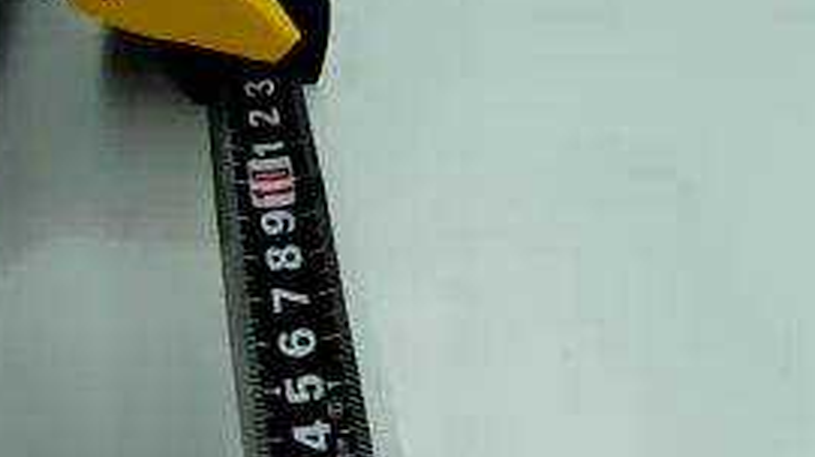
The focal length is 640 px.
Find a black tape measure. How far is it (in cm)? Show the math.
Pixel: (302, 410)
Opposite edges: (236, 372), (352, 352)
Apparent span = √((352 − 236)² + (372 − 352)²) = 118 px
Physical span ≈ 2.3 cm
Depth = focal length × physical span ÷ apparent span = 640 × 2.3 ÷ 118 = 12.5 cm
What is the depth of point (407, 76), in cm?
17.5
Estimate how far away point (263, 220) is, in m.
0.137
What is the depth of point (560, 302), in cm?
15.0
